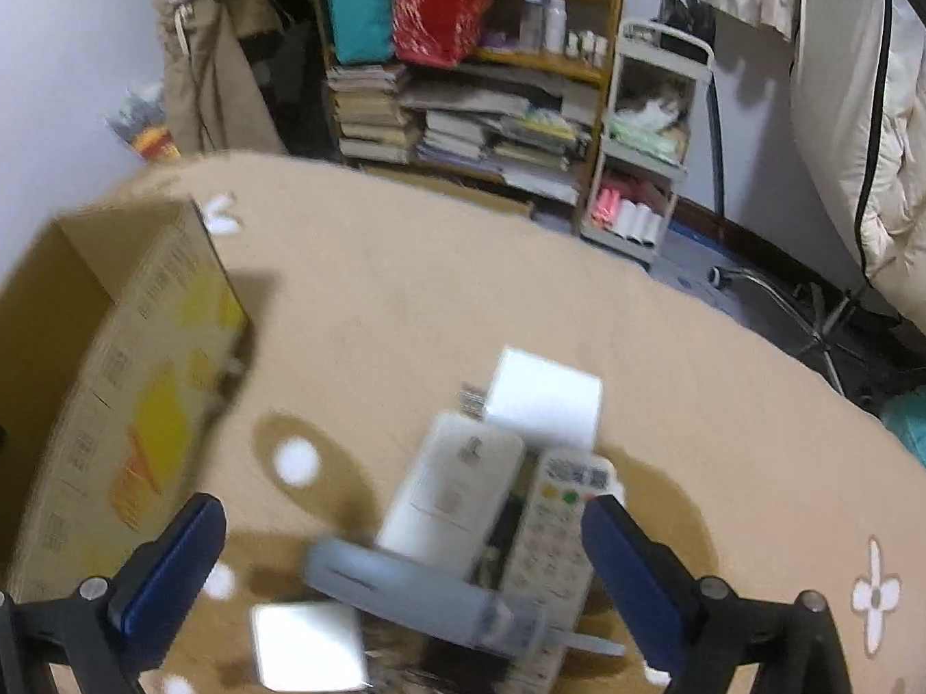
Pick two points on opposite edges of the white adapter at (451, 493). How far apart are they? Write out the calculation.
Real span ≈ 5.0 cm
Edge pixels: (409, 473), (498, 515)
Apparent span = √((498 − 409)² + (515 − 473)²) = 98 px
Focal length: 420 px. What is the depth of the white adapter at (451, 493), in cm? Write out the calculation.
Depth = focal length × real span ÷ apparent span = 420 × 5.0 ÷ 98 = 21.4 cm
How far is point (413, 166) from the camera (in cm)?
103.9
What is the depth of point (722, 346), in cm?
26.9
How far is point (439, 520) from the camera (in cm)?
20.0
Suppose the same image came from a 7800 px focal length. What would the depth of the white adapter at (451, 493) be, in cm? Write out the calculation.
Depth = focal length × real span ÷ apparent span = 7800 × 5.0 ÷ 98 = 398.0 cm
